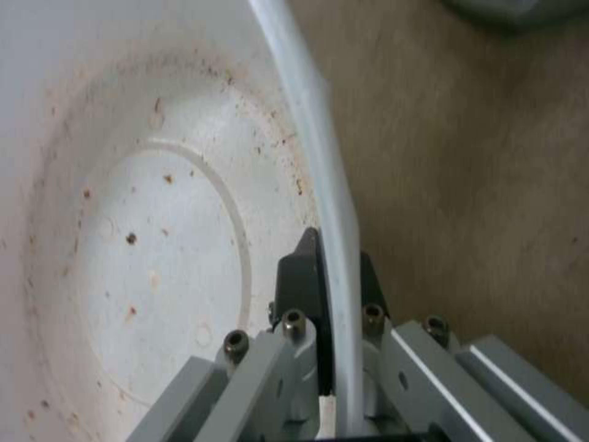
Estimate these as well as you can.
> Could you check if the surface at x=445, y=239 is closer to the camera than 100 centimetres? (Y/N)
Y
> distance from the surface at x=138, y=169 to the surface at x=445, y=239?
Roughly 81.8 centimetres in a straight line.
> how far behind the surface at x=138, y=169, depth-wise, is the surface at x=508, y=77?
About 54.2 centimetres.
